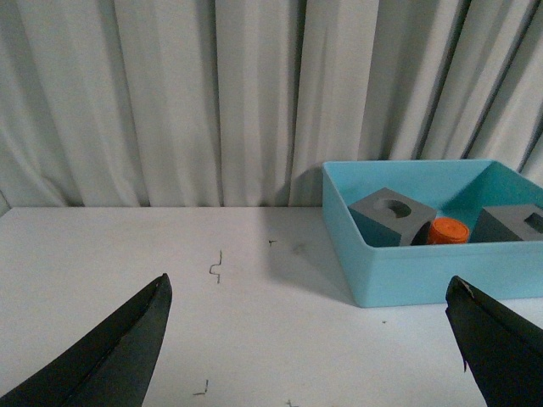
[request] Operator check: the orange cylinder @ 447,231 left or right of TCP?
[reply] Right.
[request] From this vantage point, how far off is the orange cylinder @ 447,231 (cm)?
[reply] 44 cm.
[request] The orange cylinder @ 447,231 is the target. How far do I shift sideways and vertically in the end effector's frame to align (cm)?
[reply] 22 cm right, 18 cm down.
